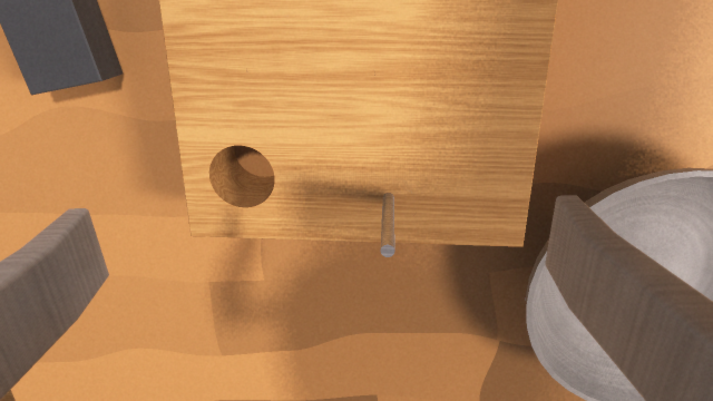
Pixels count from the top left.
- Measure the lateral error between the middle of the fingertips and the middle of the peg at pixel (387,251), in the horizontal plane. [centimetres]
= 5
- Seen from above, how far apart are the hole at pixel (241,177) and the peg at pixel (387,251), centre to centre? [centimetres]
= 7
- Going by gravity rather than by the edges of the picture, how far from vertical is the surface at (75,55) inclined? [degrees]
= 90
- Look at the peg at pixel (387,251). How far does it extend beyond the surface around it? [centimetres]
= 6
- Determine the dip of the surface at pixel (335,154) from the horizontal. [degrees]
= 0
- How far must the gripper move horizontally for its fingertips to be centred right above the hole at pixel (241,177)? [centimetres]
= 7
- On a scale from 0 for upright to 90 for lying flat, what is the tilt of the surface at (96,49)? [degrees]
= 1
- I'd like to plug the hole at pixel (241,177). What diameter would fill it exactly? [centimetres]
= 3
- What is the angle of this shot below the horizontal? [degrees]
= 67
